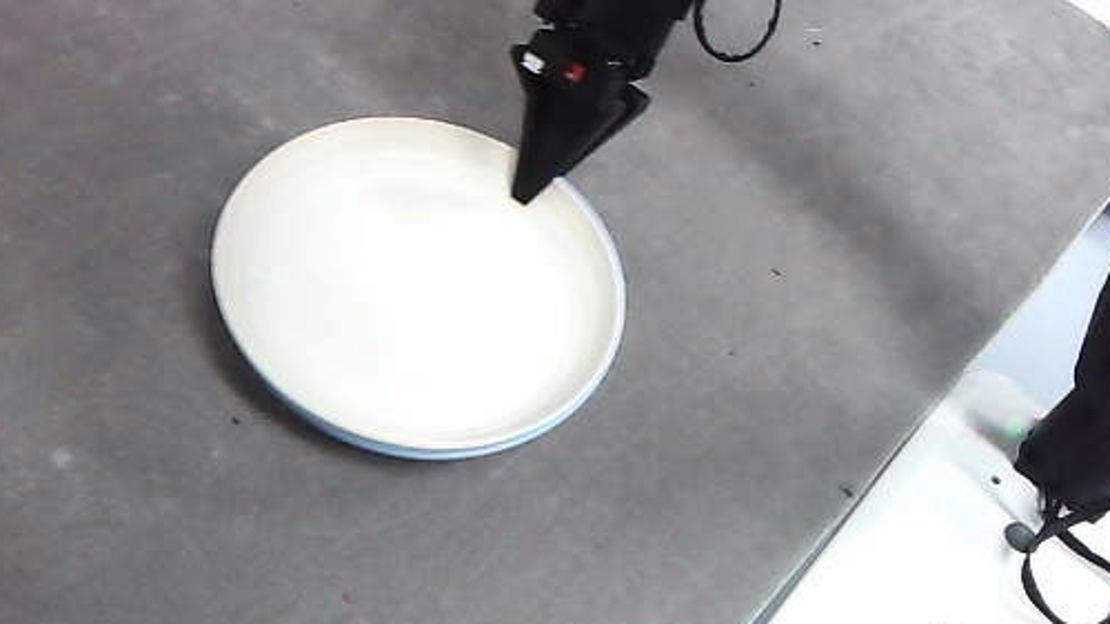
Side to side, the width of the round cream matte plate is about twenty-two centimetres.
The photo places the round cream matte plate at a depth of fifty-five centimetres.
